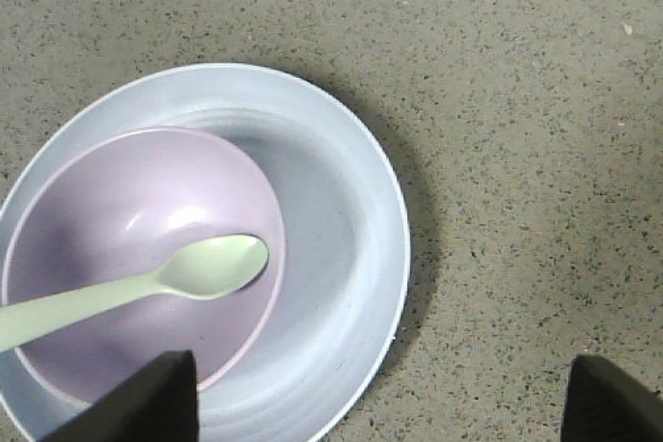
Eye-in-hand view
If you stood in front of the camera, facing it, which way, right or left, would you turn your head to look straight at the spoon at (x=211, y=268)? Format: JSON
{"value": "right"}
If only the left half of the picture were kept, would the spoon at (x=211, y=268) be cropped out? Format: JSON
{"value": "no"}
